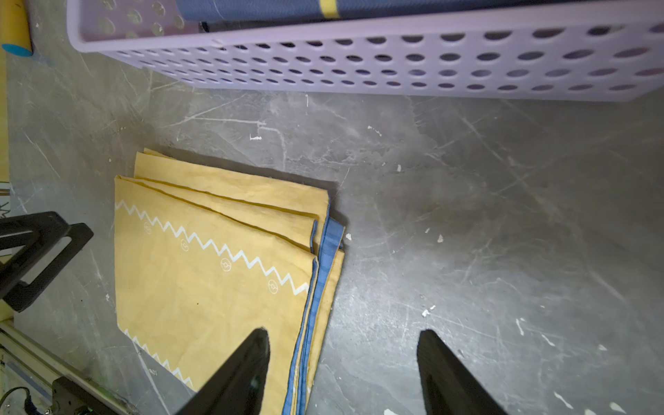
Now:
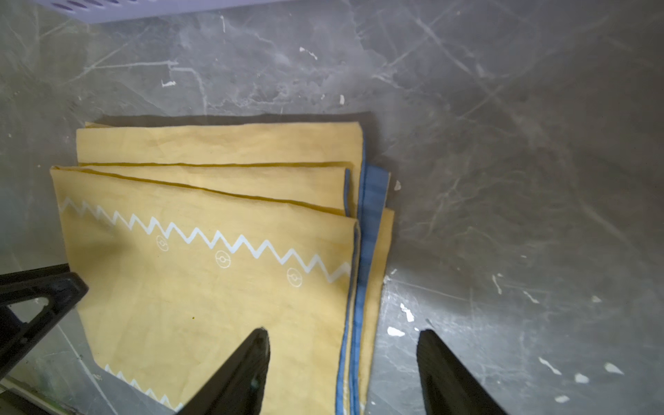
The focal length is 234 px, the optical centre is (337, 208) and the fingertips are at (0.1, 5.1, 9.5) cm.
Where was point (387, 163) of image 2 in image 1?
[433, 221]
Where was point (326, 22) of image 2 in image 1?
[391, 111]
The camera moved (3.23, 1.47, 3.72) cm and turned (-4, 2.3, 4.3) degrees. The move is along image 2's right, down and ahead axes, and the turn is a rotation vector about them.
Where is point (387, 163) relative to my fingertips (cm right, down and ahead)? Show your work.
In image 1: (433, 221)
Lens distortion: small
Without the rotation = (433, 221) rotated by (4, -2.3, -4.3) degrees = (422, 198)
Parallax in x = 422 - 387 = 35 px
Pixels from centre = 422 - 337 = 85 px
Depth = (focal length * move right - pixels from centre * move ahead) / parallax = (234 * 3.23 - 85 * 3.72) / 35 = (755.82 - 316.2) / 35 = 439.62 / 35 = 12.6 cm
Right of the camera = (x - centre x) * depth / focal length = (387 - 337) * 12.6 / 234 = 2.7 cm
Down from the camera = (y - centre y) * depth / focal length = (163 - 208) * 12.6 / 234 = -2.4 cm
From the fingertips = (right, down, depth) - fingertips = (2.7, -2.4, 12.6) - (0.1, 5.1, 9.5) = (2.6, -7.5, 3.1) cm
Between the fingers? no
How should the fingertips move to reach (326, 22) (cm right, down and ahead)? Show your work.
In image 1: (391, 111)
Lens distortion: small
Without the rotation = (391, 111) rotated by (4, -2.3, -4.3) degrees = (375, 89)
Parallax in y = 89 - 22 = 67 px
Pixels from centre = 89 - 208 = -119 px
Depth = (focal length * move down - pixels from centre * move ahead) / parallax = (234 * 1.47 - (-119) * 3.72) / 67 = (343.98 - (-442.68)) / 67 = 786.66 / 67 = 11.7 cm
Right of the camera ~ -0.6 cm
Down from the camera ~ -8.7 cm
From the fingertips = (right, down, depth) - fingertips = (-0.6, -8.7, 11.7) - (0.1, 5.1, 9.5) = (-0.7, -13.8, 2.2) cm
Between the fingers? no
